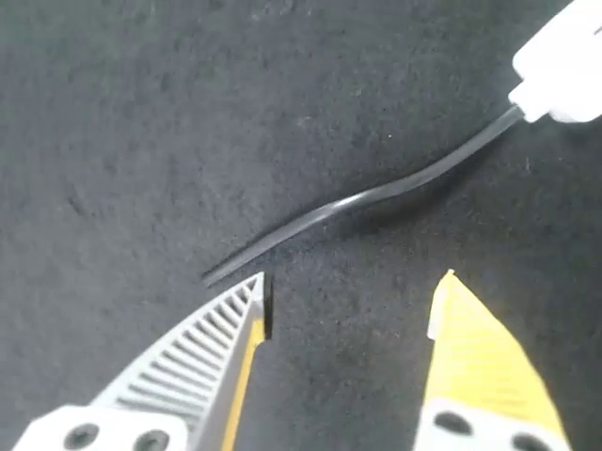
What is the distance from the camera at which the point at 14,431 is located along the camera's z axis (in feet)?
0.612

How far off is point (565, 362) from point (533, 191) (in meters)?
0.064

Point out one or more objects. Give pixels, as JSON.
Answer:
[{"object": "black cable", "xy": [357, 201]}]

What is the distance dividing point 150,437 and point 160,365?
2.0 centimetres

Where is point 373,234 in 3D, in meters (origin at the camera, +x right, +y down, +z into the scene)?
(0.030, 0.005, 0.152)

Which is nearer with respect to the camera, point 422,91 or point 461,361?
point 461,361

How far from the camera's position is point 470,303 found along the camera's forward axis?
0.365ft

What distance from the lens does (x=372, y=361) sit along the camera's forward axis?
0.532 feet

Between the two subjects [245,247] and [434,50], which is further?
[245,247]

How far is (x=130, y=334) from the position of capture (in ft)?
0.561

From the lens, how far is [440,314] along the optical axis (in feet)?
0.366

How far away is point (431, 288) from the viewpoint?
6.06 inches

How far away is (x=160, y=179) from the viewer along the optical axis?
0.156 meters

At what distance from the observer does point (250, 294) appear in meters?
0.114

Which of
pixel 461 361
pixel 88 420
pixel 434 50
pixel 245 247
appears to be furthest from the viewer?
pixel 245 247

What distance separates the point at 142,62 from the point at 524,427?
0.486 ft

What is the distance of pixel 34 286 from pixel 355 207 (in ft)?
0.427

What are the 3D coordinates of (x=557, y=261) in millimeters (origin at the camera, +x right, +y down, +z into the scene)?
(92, 14, 147)
